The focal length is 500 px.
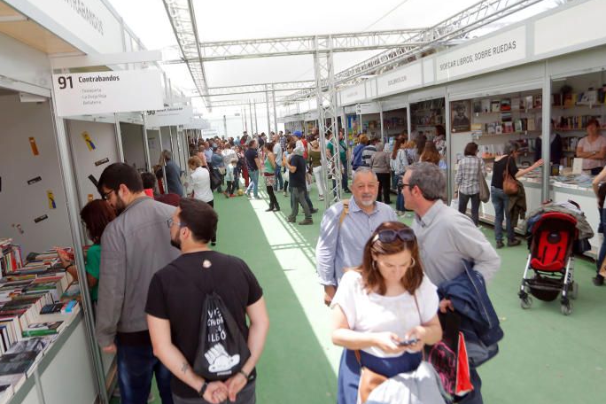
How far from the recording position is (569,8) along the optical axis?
6153 mm

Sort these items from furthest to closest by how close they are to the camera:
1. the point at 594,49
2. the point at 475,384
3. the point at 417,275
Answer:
the point at 594,49, the point at 475,384, the point at 417,275

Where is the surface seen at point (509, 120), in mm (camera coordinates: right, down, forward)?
(3950, -1550, 9979)

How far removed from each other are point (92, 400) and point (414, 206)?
2.43 metres

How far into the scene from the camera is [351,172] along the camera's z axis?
12838 millimetres

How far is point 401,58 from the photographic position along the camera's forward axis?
40.8 ft

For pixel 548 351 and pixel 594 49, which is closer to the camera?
pixel 548 351

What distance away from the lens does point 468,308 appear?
237 centimetres

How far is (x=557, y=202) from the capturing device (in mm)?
6684

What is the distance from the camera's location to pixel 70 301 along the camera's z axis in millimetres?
3133

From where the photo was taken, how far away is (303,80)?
22281 mm

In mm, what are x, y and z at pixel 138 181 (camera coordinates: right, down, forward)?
(-958, -119, 2863)

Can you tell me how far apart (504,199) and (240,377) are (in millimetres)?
5750

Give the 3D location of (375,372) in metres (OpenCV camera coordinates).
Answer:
(0.29, 0.69, 1.99)

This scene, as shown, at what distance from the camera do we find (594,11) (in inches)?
229

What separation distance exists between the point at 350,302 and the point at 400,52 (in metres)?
13.6

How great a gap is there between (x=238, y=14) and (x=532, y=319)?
779cm

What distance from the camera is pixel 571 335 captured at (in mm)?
4197

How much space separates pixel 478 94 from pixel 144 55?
6316 millimetres

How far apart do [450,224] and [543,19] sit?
519 centimetres

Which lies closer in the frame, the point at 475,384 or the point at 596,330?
the point at 475,384

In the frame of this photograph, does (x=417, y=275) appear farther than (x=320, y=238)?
No

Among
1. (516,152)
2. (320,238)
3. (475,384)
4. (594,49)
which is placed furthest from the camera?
(516,152)
